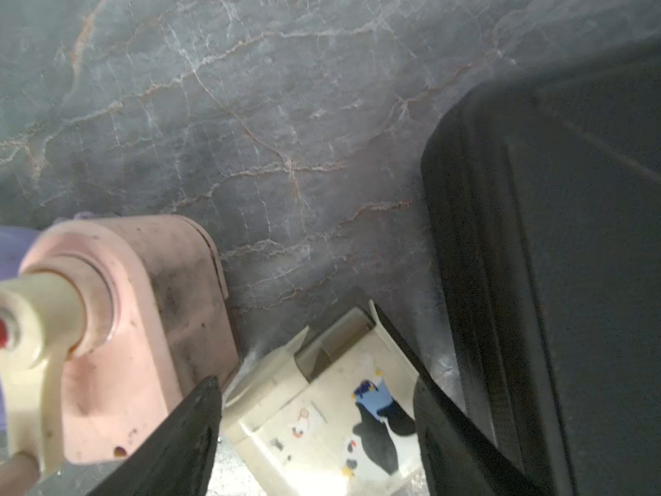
Tell me the distance from the viewpoint to the cream sharpener near (40, 318). [inches] Round it. Number only. Answer: 3
Tell me the distance from the viewpoint to the pink sharpener near (135, 322). [inches] Round it. Number only. Answer: 4
Tell me the distance from the viewpoint to the point at (212, 458). [inches] Round it. Number only. Answer: 3
